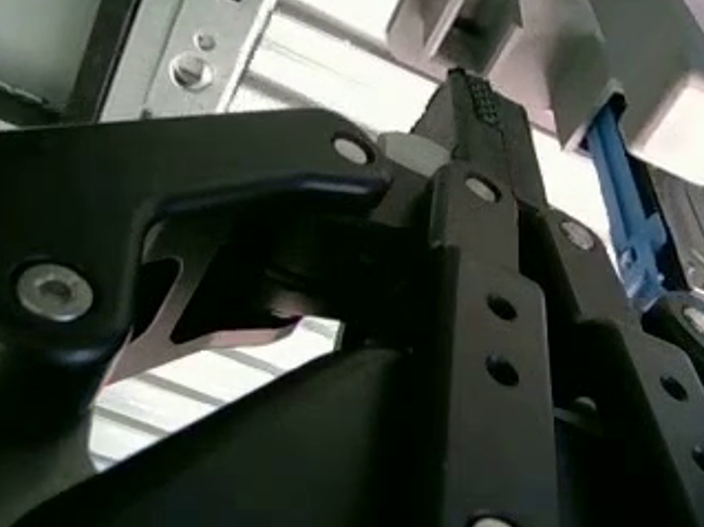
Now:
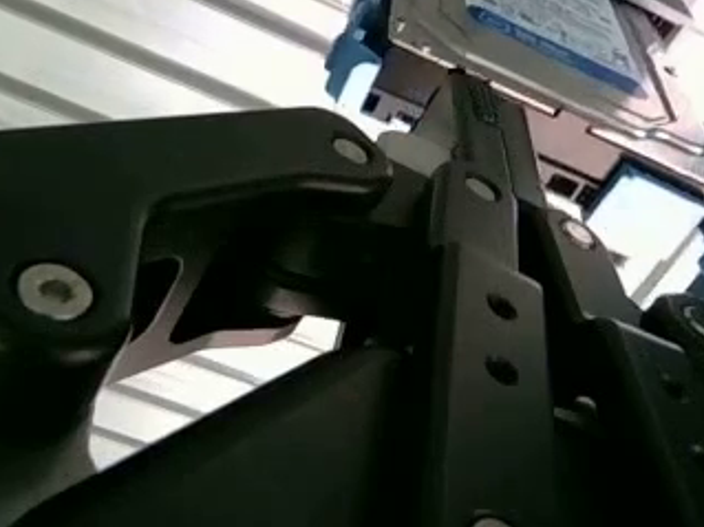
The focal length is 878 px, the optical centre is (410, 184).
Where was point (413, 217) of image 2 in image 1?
on the gripper
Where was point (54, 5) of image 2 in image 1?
hidden
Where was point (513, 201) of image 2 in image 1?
on the gripper
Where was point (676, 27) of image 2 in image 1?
out of view
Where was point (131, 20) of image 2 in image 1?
hidden
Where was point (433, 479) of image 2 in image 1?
on the gripper
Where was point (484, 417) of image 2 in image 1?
on the gripper
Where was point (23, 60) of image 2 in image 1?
hidden
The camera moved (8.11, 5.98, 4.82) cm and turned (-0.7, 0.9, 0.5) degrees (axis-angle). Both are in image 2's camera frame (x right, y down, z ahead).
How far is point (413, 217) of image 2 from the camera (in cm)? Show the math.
In image 1: it moves with the camera, so can't triangulate
Depth by eye ≈ 12.0 cm
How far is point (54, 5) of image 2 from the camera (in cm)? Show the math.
In image 1: hidden, so can't triangulate
Depth by eye ≈ 36.3 cm
